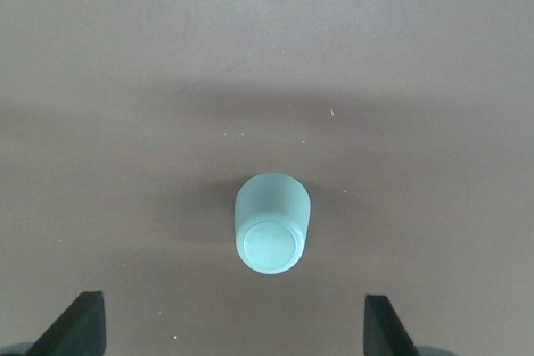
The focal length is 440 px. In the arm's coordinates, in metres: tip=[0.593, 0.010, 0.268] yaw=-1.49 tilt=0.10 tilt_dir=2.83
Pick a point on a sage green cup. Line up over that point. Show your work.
Sage green cup: at (272, 223)
Spot straight below the gripper: (264, 148)
Error right in the picture ~ 0.008 m
Error up in the picture ~ -0.044 m
Picture right, in the arm's axes = (cos(yaw), sin(yaw)) = (cos(-1.49), sin(-1.49)) = (0.081, -0.997)
Picture up, in the arm's axes = (-sin(yaw), cos(yaw)) = (0.997, 0.081)
Move = error right * picture right + error up * picture up = 0.008 * (0.081, -0.997) + (-0.044) * (0.997, 0.081) = (-0.043, -0.012) m
Target = tip + move = (0.593, 0.010) + (-0.043, -0.012) = (0.550, -0.002) m
Length of the move = sqrt((-0.043)**2 + (-0.012)**2) = 0.045 m
Lined up before the move (within 0.02 m)? 0.045 >= 0.02, so no
